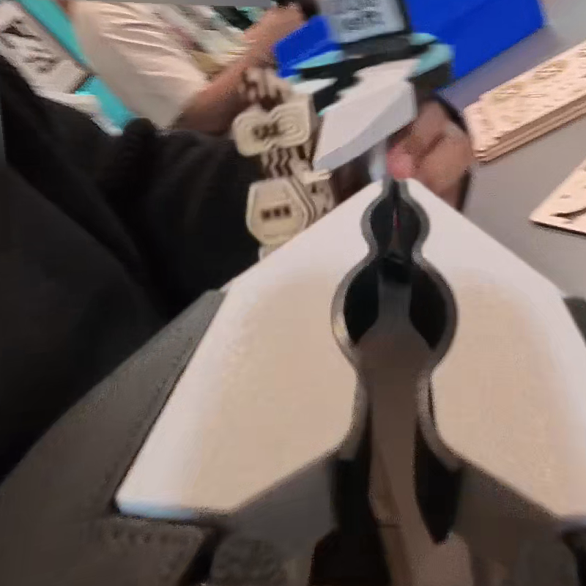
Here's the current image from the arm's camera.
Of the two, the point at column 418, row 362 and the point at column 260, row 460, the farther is the point at column 418, row 362.
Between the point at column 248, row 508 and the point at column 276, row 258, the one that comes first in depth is the point at column 248, row 508.
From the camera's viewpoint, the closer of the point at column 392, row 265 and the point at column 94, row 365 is the point at column 94, row 365.
